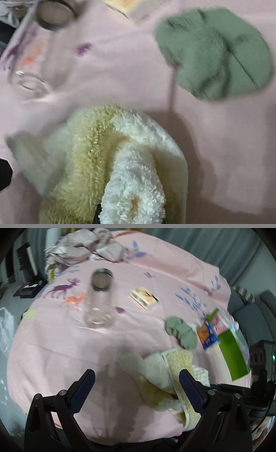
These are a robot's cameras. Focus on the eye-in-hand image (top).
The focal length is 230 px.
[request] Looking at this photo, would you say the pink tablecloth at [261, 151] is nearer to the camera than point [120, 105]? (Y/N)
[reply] Y
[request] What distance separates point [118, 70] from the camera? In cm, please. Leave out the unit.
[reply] 22.3
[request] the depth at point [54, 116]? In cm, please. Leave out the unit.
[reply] 23.5
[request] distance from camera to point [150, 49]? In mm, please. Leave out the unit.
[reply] 217
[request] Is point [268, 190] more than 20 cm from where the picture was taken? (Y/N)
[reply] N
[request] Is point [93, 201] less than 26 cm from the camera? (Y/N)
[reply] Y
